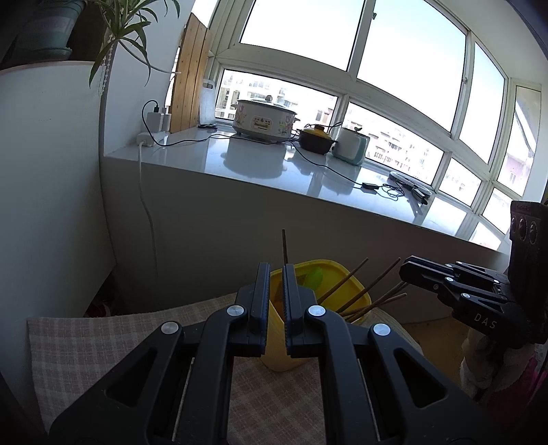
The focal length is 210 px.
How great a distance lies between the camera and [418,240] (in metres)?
0.45

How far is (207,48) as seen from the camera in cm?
63.6

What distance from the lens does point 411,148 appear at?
3.576 ft

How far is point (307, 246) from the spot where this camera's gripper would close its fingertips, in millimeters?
318

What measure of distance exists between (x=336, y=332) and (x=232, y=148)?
1.957ft

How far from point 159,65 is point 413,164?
1436 mm

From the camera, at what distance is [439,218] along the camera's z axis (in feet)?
1.89

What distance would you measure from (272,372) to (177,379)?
0.28 metres

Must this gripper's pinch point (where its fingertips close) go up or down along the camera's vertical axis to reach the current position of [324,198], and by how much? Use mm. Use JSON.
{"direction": "up", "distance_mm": 72}

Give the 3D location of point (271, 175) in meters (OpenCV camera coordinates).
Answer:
(-0.008, -0.088, 0.446)

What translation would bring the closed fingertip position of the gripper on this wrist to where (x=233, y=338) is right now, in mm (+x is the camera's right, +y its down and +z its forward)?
(-15, 9, -65)

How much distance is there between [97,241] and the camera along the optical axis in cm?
37.0

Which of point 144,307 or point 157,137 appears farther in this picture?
point 144,307

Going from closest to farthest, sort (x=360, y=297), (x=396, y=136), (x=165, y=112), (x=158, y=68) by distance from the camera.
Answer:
(x=360, y=297) < (x=158, y=68) < (x=165, y=112) < (x=396, y=136)

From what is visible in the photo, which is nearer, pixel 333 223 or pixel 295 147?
pixel 333 223

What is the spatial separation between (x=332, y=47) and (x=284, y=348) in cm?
122.6

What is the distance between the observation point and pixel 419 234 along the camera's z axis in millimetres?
442

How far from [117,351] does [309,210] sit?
1.375ft

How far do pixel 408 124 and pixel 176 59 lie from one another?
121.6 cm

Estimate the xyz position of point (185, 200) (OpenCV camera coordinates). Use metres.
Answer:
(-0.173, -0.032, 0.383)

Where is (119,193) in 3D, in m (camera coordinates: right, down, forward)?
(-0.339, -0.050, 0.367)

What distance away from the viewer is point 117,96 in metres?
0.30

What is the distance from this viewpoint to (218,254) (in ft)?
1.45

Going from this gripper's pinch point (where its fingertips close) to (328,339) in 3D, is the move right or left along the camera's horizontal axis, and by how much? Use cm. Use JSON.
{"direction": "right", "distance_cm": 1.8}

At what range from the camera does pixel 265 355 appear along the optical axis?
250 mm

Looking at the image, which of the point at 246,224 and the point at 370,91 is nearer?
the point at 246,224

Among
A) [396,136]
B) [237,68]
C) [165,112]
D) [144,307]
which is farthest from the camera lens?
[396,136]
